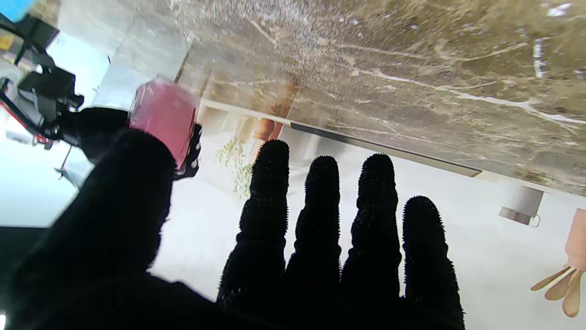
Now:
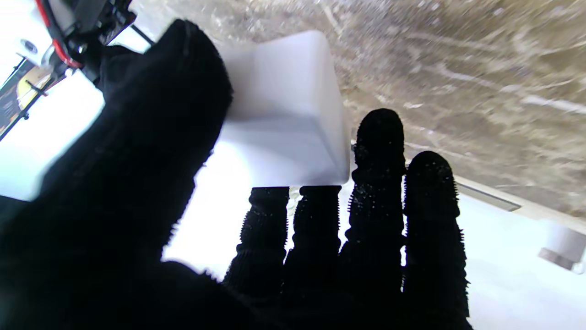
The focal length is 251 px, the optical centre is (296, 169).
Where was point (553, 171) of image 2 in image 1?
[499, 148]
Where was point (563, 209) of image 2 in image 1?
[515, 175]
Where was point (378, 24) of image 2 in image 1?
[308, 36]
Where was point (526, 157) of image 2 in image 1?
[473, 139]
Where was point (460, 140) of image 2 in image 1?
[412, 126]
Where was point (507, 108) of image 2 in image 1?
[446, 103]
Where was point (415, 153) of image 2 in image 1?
[376, 136]
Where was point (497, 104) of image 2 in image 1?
[436, 99]
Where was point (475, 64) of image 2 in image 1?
[407, 69]
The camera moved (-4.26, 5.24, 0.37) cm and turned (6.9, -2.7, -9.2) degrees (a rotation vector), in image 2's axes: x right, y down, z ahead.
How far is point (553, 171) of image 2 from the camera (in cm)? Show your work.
Same point in image 1: (499, 148)
Lens distortion: small
With the camera's turn undone = (499, 148) rotated by (-6.9, 2.7, 9.2) degrees = (519, 213)
Parallax in y = 213 − 171 = 42 px
Pixels from centre = 213 − 169 = 44 px
Depth = (focal length × move down − pixels from centre × move ahead) ÷ parallax = (251 × 5.24 − 44 × 0.37) ÷ 42 = (1315.24 − 16.28) ÷ 42 = 1298.96 ÷ 42 = 30.9 cm
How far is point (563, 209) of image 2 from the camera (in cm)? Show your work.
Same point in image 1: (515, 175)
Lens distortion: too large to triangulate
Depth ≈ 36.5 cm
